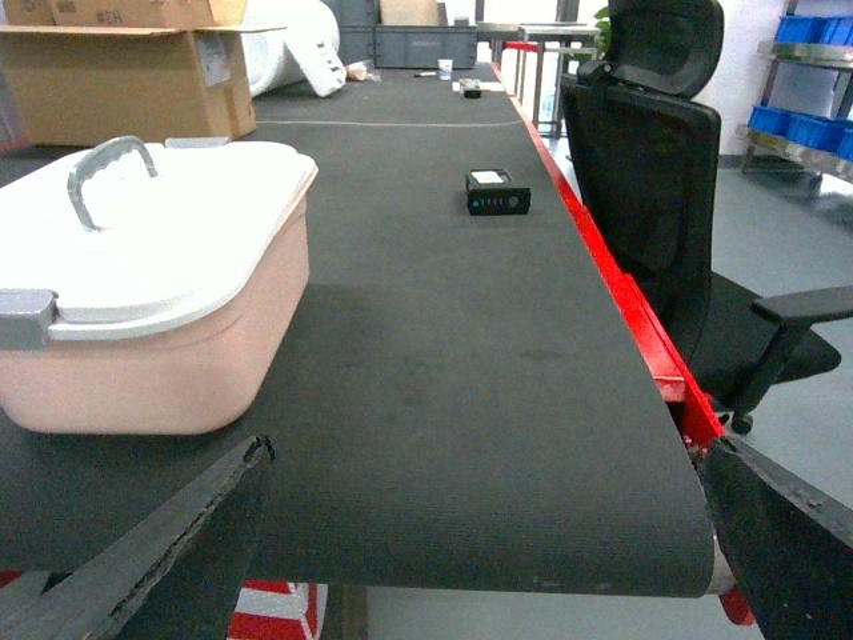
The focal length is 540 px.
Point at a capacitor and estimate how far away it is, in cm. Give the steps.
Location: (499, 190)
Edge pixels: (467, 192), (529, 192)
Span in the image = 529 - 467 = 62 px
True span ≈ 10.0 cm
Distance from the camera = focal length · true span / span in the image = 540 · 10.0 / 62 = 87.1 cm
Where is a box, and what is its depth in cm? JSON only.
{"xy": [148, 379], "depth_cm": 36.2}
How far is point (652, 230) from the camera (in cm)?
103.3
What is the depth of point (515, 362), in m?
0.505
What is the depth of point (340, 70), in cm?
209.3
